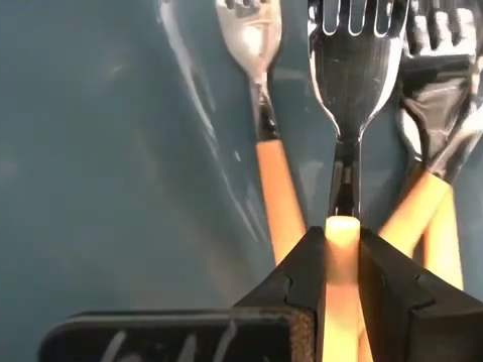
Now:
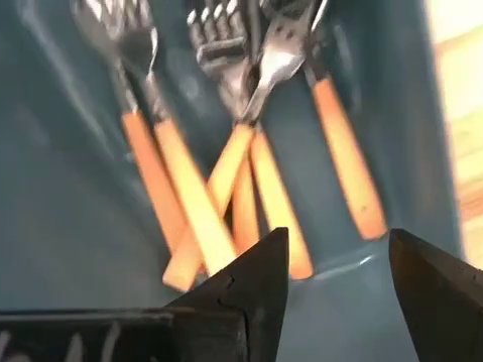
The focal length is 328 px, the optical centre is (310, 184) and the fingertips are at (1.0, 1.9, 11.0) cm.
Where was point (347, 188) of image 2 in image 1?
out of view
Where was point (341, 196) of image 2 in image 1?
out of view
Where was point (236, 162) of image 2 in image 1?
[417, 228]
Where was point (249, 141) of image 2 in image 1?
[438, 202]
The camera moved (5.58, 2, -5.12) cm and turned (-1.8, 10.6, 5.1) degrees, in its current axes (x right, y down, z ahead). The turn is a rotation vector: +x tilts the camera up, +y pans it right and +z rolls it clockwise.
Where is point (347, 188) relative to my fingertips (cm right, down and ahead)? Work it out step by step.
Match in image 1: out of view, so can't triangulate
Depth by eye ≈ 20.4 cm
Right of the camera = (x - centre x) * depth / focal length = (347 - 310) * 20.4 / 328 = 2.3 cm
Down from the camera = (y - centre y) * depth / focal length = (188 - 184) * 20.4 / 328 = 0.2 cm
From the fingertips = (right, down, depth) - fingertips = (2.3, 0.2, 20.4) - (1.0, 1.9, 11.0) = (1.3, -1.7, 9.4) cm
Would the fingertips close on that exact spot? no
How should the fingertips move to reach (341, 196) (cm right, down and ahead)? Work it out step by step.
Match in image 1: out of view, so can't triangulate
Depth by eye ≈ 21.6 cm
Right of the camera = (x - centre x) * depth / focal length = (341 - 310) * 21.6 / 328 = 2.0 cm
Down from the camera = (y - centre y) * depth / focal length = (196 - 184) * 21.6 / 328 = 0.8 cm
From the fingertips = (right, down, depth) - fingertips = (2.0, 0.8, 21.6) - (1.0, 1.9, 11.0) = (1.0, -1.1, 10.6) cm
Would the fingertips close on that exact spot? no
